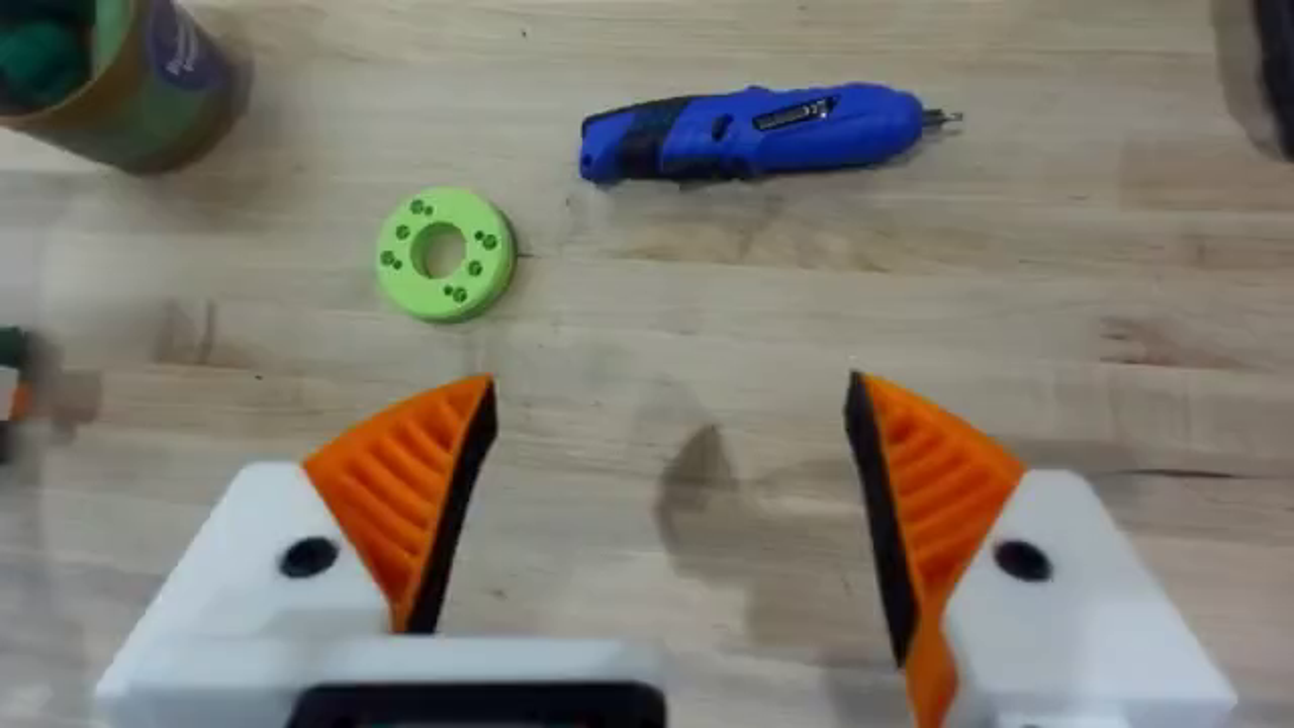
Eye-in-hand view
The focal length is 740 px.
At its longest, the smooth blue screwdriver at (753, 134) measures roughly 23.1 cm.
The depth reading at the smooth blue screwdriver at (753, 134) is 43.2 cm.
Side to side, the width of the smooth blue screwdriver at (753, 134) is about 5.1 cm.
